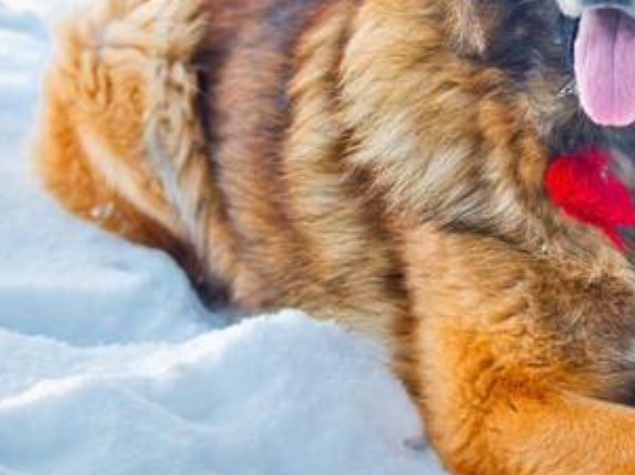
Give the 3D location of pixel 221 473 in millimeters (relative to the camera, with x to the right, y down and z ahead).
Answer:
(-196, 487, 2666)

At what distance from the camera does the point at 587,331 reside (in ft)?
9.53

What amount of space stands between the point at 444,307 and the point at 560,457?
1.62 feet

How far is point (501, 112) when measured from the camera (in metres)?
3.09

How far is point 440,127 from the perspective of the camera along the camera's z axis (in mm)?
3187

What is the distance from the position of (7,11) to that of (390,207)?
3055 mm

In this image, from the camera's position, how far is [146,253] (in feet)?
12.9

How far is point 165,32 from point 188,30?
0.28ft

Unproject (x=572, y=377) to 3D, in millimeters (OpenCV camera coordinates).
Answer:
(586, 321, 2883)

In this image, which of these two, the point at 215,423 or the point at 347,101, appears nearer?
the point at 215,423

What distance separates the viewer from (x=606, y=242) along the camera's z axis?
9.68ft

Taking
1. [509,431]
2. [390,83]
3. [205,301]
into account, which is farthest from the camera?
[205,301]

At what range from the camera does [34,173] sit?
14.1 feet

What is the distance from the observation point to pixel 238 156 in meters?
3.85

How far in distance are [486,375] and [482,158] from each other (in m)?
0.55

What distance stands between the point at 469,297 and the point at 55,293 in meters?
1.18

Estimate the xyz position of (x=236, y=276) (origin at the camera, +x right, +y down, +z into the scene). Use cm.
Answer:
(-24, 12, 387)

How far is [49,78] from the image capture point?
4442 mm

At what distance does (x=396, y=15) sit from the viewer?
10.9 feet

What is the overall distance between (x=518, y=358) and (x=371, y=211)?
703 mm

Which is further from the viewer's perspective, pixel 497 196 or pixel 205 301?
pixel 205 301

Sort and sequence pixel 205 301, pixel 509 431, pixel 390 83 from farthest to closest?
pixel 205 301
pixel 390 83
pixel 509 431

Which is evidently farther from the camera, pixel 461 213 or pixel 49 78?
pixel 49 78
